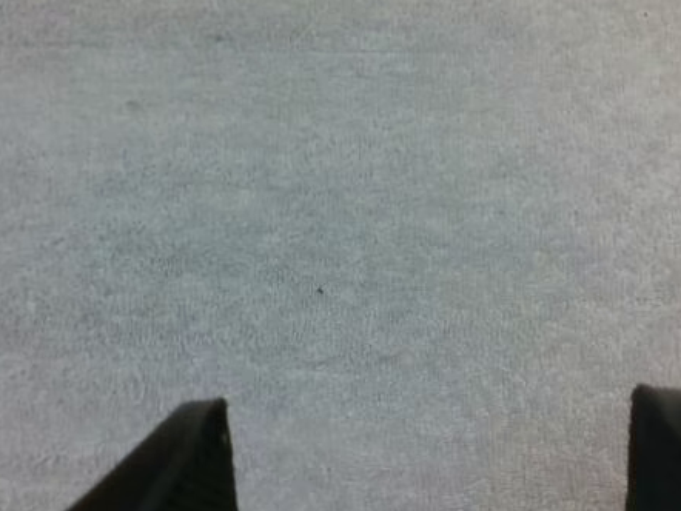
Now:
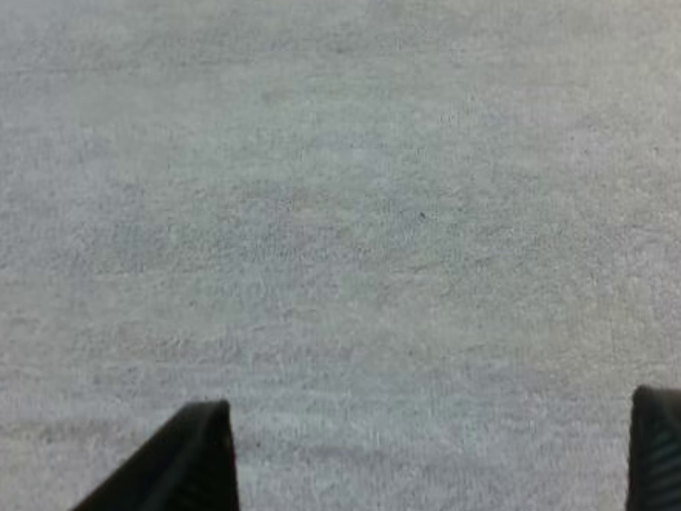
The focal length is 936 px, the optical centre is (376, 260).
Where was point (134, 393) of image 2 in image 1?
out of view
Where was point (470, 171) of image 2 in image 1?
[373, 230]
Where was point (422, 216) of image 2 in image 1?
[320, 291]
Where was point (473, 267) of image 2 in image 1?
[377, 365]
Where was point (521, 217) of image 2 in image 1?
[429, 299]
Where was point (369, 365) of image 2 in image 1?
[264, 496]
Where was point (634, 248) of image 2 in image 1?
[548, 349]
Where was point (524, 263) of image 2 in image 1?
[432, 363]
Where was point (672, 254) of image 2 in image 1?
[588, 359]
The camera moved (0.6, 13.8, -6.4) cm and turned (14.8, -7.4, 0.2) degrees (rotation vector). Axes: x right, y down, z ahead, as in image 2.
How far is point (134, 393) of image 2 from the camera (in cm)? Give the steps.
In image 1: out of view, so can't triangulate
Estimated depth ~ 40.5 cm
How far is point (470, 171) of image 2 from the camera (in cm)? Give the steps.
In image 1: (373, 230)
Lens distortion: small
Without the rotation = (373, 230) rotated by (-14.8, 7.4, -0.2) degrees = (497, 476)
Shift in y = 476 - 171 = 305 px
Pixels from centre = 476 - 260 = 216 px
Depth = (focal length * move down - pixels from centre * move ahead) / shift = (936 * 13.8 - 216 * (-6.4)) / 305 = (12916.8 - (-1382.4)) / 305 = 14299.2 / 305 = 46.9 cm
